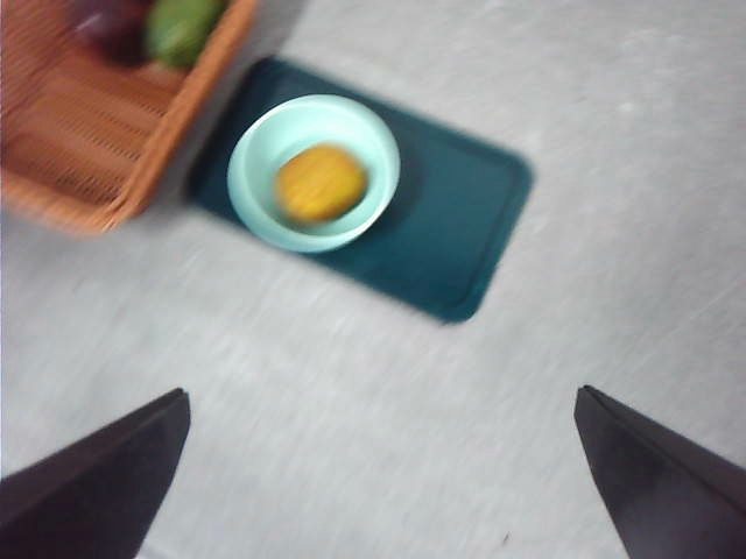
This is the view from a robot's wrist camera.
Operator: Measuring the gap starting at the gripper and ending at the green fruit at (180, 26), which direction would the ruler point, from the camera's view, right or left?
(A) right
(B) left
Robot: B
Operator: Suppose the image is mirrored so that its left and right trade places. Is the green fruit at (180, 26) then on the left or right side?
(A) left
(B) right
Robot: B
